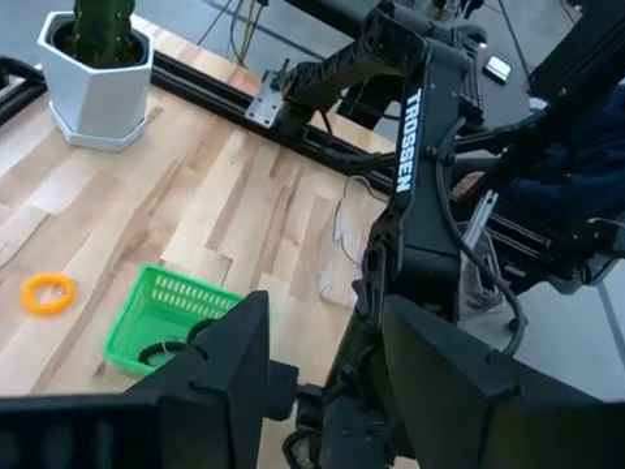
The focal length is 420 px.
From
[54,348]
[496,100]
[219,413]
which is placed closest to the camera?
[219,413]

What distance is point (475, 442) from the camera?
0.214 feet

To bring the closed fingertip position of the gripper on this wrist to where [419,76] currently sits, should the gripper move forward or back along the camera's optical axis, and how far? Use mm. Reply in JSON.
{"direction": "forward", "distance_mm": 280}

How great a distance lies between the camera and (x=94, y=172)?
1.989 feet

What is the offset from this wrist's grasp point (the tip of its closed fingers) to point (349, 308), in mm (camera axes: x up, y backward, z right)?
(-87, -504, 48)

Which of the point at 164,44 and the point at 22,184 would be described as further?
the point at 164,44

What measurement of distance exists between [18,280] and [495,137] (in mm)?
695

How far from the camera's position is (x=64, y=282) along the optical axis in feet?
1.62

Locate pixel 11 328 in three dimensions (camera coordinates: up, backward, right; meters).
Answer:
(-0.104, -0.446, -0.333)

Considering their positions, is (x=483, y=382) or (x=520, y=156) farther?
(x=520, y=156)

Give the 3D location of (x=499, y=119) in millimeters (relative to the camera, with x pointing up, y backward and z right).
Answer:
(275, -1024, 444)

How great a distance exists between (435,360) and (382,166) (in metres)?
0.71

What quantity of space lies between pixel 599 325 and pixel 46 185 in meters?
2.38

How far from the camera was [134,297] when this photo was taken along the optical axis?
46.7 cm

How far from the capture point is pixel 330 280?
0.63 m

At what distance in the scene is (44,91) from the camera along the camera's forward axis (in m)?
0.64

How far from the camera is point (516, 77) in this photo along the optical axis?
127.0cm

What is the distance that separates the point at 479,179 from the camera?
765mm

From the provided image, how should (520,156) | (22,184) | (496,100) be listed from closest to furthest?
(22,184) < (520,156) < (496,100)

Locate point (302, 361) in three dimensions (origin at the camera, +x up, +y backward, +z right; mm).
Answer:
(-160, -530, -13)

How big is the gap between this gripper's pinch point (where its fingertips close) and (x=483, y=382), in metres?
0.05

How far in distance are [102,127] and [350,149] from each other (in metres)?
0.43

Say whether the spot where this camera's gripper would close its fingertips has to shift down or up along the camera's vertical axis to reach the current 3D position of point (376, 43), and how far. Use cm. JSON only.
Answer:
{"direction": "up", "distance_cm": 21.2}

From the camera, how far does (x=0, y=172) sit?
55.0 cm

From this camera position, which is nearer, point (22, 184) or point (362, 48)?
point (362, 48)

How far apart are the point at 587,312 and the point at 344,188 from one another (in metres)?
1.91

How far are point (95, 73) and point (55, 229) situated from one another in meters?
0.21
